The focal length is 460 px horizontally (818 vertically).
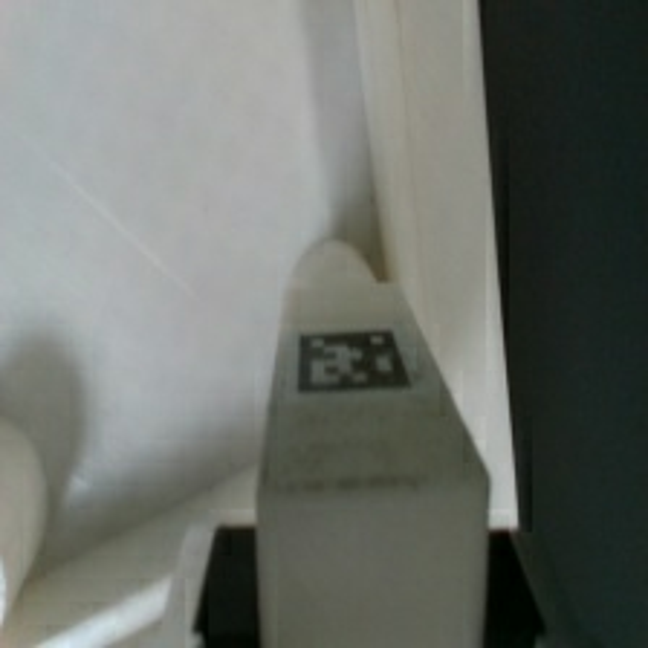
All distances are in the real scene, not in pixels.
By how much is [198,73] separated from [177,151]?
0.047 ft

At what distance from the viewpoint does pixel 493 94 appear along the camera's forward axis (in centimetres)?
14.5

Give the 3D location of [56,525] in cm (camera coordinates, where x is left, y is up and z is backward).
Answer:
(8.9, -3.8, -15.0)

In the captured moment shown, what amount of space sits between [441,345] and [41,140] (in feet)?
0.392

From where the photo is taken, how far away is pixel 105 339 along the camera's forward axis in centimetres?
14.3

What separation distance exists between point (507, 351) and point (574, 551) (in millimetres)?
55

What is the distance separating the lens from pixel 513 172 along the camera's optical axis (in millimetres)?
150

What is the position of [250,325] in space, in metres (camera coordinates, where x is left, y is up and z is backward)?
(0.025, -0.001, -0.147)

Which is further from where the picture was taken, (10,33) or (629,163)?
(629,163)

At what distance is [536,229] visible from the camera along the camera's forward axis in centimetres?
15.4

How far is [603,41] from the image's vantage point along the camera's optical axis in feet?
0.481

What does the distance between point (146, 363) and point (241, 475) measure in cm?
3.7

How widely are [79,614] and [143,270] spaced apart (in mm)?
58

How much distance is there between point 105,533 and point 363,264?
9.8 centimetres

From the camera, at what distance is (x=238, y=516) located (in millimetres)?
137

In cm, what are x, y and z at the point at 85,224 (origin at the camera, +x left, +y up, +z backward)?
(7.3, 1.6, -13.7)

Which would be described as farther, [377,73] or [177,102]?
[177,102]

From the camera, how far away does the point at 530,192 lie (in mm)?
151

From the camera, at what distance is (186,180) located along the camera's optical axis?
138 mm

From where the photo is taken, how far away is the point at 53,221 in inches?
5.38

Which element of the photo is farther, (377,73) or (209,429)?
(209,429)
